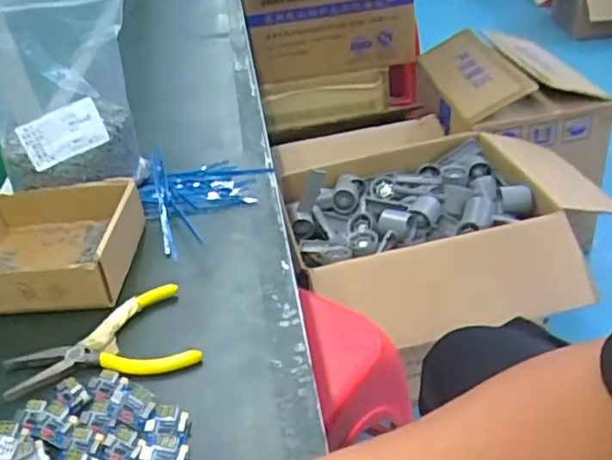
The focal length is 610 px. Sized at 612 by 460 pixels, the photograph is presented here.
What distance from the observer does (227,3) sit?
153.5 centimetres

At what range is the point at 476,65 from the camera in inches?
65.65

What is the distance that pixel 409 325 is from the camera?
1249 mm

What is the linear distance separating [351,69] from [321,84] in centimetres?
10.6

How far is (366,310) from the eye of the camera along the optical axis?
47.65 inches

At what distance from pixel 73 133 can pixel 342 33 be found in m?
1.379

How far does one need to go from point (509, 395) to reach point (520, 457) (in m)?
0.039

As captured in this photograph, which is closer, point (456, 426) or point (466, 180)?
point (456, 426)

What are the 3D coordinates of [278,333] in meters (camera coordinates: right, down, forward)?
(-0.022, 0.083, 0.492)

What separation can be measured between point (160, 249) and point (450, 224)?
74.9cm

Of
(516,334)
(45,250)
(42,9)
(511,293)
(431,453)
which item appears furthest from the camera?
(511,293)

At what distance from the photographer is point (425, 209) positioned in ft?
4.032

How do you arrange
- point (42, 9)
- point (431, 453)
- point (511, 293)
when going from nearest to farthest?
point (431, 453)
point (42, 9)
point (511, 293)

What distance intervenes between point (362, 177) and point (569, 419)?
1070 mm

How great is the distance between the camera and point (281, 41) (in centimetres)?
185.6

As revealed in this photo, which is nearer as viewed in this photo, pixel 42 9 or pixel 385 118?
pixel 42 9

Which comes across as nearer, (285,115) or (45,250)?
(45,250)

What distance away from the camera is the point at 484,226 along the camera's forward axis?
1.185 m

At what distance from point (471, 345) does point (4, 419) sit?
507mm

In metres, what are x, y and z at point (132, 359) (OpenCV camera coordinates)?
(-0.137, 0.102, 0.475)

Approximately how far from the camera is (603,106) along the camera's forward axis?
147.3cm

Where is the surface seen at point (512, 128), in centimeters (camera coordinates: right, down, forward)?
(49.7, -24.5, 148.1)

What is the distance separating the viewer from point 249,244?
603mm
